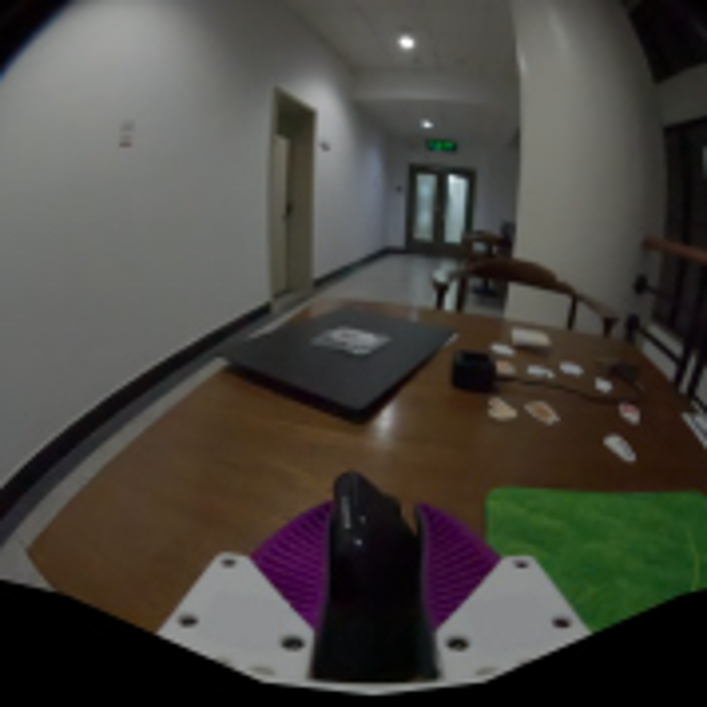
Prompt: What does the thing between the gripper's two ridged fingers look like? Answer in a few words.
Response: A glossy black object

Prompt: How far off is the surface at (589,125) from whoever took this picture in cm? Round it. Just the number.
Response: 98

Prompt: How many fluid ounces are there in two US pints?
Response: Two US pints contain 32 US fluid ounces.

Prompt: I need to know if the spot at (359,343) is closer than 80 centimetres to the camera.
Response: yep

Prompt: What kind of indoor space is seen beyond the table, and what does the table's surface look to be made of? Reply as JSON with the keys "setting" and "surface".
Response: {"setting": "hallway", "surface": "wood"}

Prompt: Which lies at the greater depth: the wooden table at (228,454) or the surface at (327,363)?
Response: surface at (327,363)

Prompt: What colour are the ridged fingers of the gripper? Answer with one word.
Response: Purple

